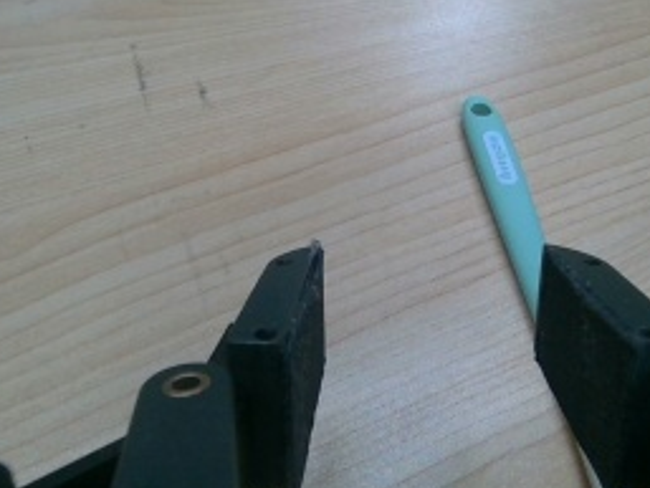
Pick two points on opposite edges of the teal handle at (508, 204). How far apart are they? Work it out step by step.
Physical span ≈ 1.3 cm
Edges: (491, 211), (529, 197)
Span in pixels = √((529 - 491)² + (211 - 197)²) = 40 px
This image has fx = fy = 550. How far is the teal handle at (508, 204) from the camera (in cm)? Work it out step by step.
Distance from the camera = focal length · physical span / span in pixels = 550 · 1.3 / 40 = 17.9 cm
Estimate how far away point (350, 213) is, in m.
0.18
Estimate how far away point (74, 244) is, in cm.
17.4
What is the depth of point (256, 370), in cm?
7.2
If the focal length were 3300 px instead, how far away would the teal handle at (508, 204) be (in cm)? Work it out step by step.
Distance from the camera = focal length · physical span / span in pixels = 3300 · 1.3 / 40 = 107.2 cm
